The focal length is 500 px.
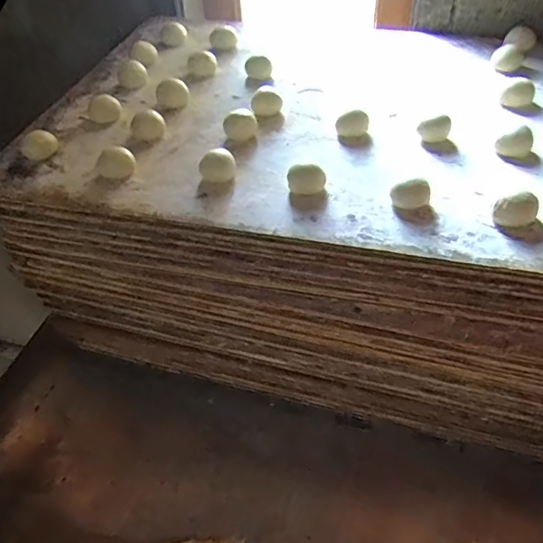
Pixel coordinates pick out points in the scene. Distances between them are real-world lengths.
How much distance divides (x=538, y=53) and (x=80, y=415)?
677 mm

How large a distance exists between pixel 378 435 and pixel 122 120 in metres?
0.432

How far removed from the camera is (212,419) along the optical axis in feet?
1.779

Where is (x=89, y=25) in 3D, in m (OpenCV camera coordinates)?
(-0.318, -0.430, 0.879)

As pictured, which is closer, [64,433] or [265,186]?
[265,186]

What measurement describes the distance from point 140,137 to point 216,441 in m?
0.324

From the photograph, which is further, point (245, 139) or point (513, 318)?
point (245, 139)

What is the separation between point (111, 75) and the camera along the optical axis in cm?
62.4

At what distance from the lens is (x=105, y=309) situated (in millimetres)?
538

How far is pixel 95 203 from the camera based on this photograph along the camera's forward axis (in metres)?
0.456

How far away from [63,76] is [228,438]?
78.2 cm

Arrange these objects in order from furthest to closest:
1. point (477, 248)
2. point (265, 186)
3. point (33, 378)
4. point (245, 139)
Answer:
point (33, 378)
point (245, 139)
point (265, 186)
point (477, 248)

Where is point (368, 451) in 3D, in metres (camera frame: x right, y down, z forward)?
(0.101, 0.187, 0.521)

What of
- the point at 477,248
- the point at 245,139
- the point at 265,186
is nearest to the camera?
the point at 477,248

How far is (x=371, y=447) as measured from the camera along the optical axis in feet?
1.715

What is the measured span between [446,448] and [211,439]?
0.242 m

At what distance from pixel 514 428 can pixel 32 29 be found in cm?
97.8

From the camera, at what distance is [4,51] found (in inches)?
36.93

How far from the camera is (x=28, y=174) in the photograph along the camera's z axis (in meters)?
0.487

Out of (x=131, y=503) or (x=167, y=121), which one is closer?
(x=131, y=503)

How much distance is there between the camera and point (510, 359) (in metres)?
0.397

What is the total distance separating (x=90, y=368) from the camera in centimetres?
58.6

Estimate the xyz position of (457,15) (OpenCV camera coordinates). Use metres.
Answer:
(0.244, -0.335, 0.658)
